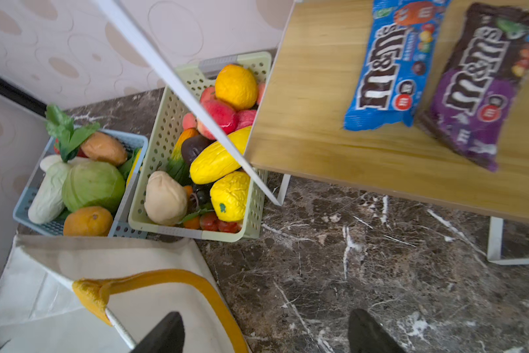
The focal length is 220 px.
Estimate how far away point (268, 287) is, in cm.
34.5
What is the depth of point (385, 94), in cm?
18.3
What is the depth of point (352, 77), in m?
0.22
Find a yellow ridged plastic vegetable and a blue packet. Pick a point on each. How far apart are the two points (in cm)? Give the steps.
Yellow ridged plastic vegetable: at (228, 192), depth: about 31.0 cm
Blue packet: at (406, 26), depth: about 19.0 cm
Offset in the image plane: about 21.8 cm
Depth offset = 31.0 - 19.0 = 12.0 cm
Distance = sqrt(offset in the image plane^2 + depth offset^2) = sqrt(21.8^2 + 12.0^2) = 24.9 cm
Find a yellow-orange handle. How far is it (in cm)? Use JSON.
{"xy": [92, 290], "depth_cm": 18.3}
